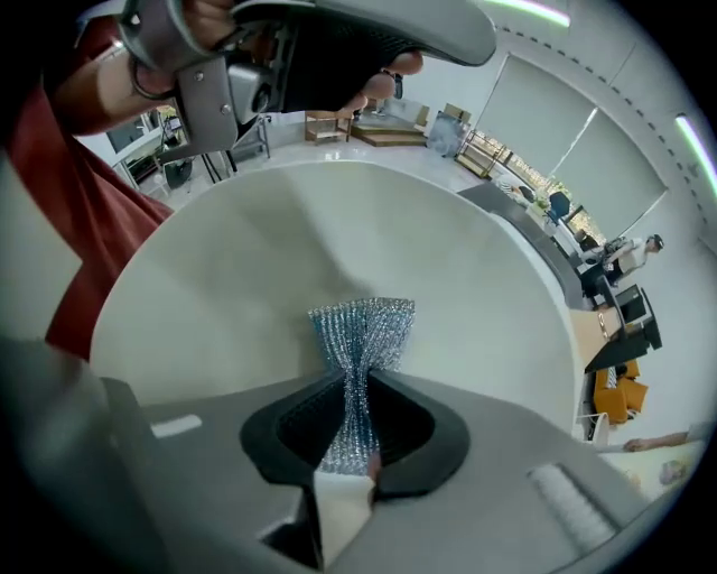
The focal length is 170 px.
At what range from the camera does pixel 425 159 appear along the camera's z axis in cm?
234.3

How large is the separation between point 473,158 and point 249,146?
153.05 inches

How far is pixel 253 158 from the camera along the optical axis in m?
1.83

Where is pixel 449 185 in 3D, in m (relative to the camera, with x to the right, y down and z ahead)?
(1.301, -1.457, 2.033)

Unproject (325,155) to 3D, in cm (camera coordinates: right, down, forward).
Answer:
(-46.0, -183.5, 197.7)

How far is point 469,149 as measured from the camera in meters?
2.42

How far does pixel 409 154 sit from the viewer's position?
2.35 m

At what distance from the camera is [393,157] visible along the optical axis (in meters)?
2.18

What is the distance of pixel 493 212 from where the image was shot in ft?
1.01

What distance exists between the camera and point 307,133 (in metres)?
2.08

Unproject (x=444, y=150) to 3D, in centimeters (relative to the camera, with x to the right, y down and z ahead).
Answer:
(163.6, -261.8, 251.3)

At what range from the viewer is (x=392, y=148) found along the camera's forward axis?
2.36 m

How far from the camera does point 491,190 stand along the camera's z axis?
37.8 centimetres

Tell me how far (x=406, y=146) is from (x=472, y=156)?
4.426 ft
